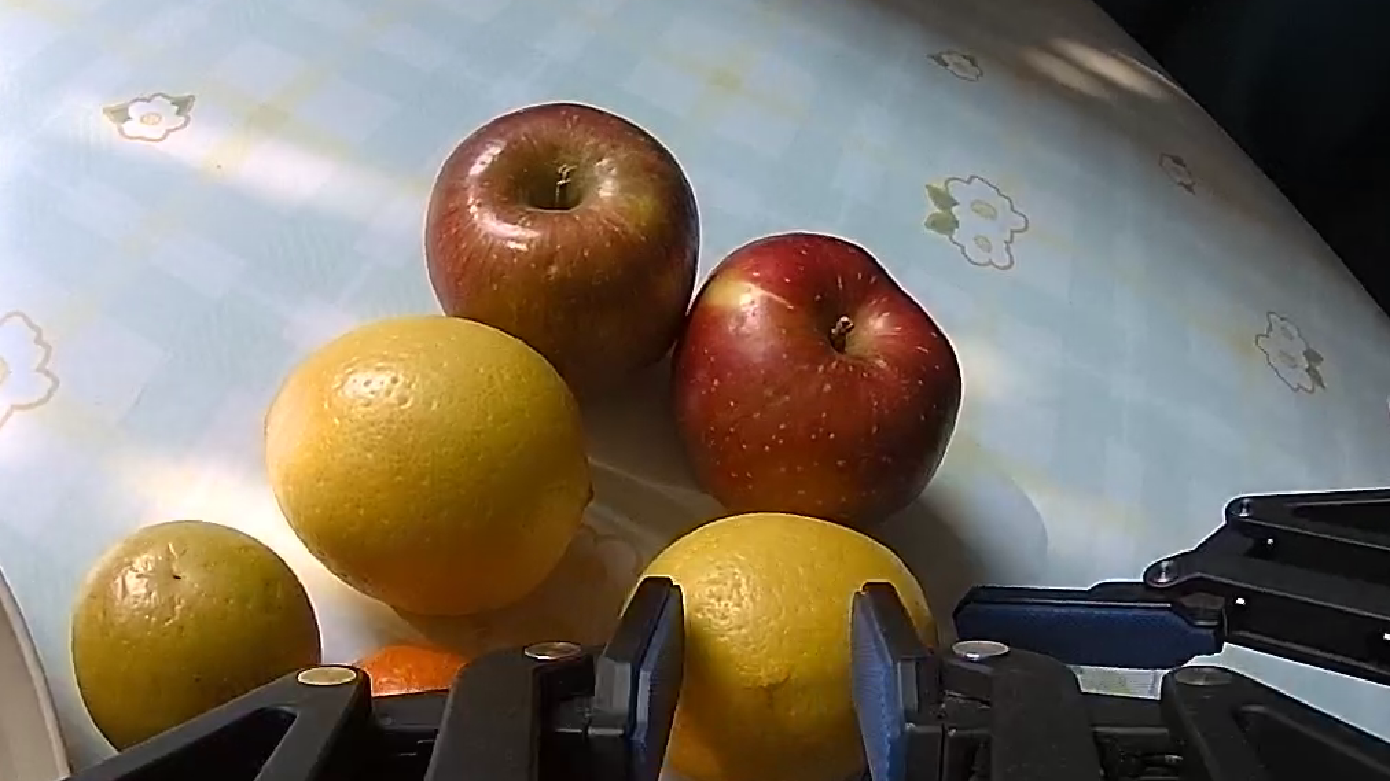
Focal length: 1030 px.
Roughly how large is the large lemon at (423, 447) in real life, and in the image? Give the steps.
True size: about 5.5 cm
Endpoints: (400, 318), (454, 615)
Size in pixels = sqrt((454 - 400)^2 + (615 - 318)^2) = 302 px
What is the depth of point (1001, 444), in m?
0.288
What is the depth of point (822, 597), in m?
0.160
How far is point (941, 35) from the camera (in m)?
0.427
